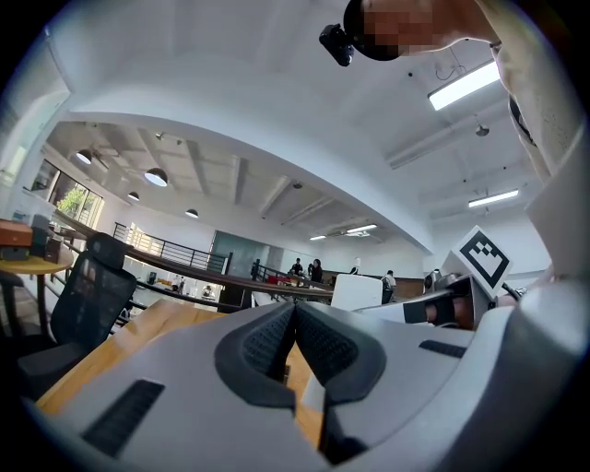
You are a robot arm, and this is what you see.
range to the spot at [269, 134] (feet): 4.7
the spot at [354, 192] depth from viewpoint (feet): 6.3
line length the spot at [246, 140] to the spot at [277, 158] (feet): 1.3
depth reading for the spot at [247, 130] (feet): 4.3
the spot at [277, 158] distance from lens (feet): 4.6
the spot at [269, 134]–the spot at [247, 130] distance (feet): 0.9
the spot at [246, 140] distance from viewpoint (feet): 4.1
